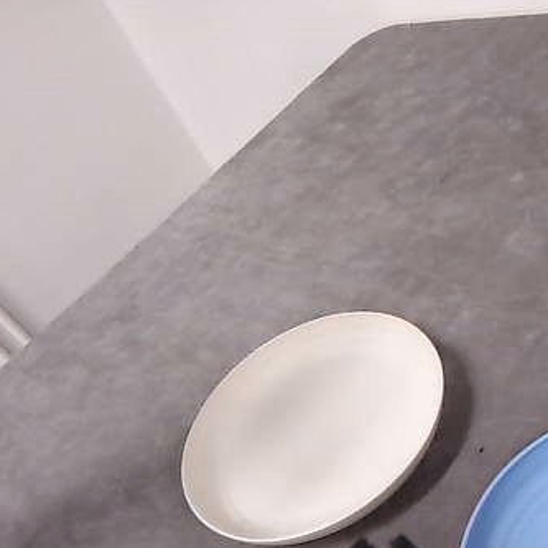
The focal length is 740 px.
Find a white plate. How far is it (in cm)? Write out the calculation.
Position in the image: (323, 418)
Opposite edges: (205, 522), (423, 335)
Apparent span = √((423 − 205)² + (522 − 335)²) = 287 px
True span ≈ 19.6 cm
Distance = focal length × true span / apparent span = 740 × 19.6 / 287 = 50.5 cm
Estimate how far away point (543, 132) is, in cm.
67.1
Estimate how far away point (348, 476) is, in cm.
48.8
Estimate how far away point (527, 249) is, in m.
0.577
